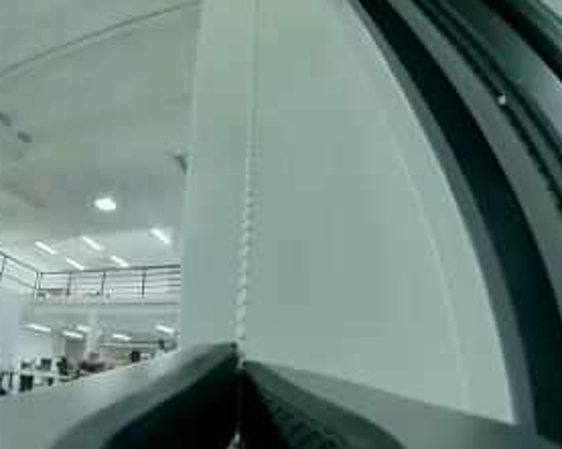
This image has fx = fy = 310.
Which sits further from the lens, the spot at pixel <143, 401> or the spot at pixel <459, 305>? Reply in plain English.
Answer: The spot at pixel <459, 305> is farther.
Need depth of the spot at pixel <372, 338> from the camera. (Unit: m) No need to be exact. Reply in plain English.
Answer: It's 0.22m away.
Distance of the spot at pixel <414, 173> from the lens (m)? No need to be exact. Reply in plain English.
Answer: That's 0.27m.
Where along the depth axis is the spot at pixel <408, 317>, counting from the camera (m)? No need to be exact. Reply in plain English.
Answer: The spot at pixel <408, 317> sits about 0.22m away.
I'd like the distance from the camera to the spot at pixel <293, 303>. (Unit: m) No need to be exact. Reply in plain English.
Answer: I'd estimate 0.24m.
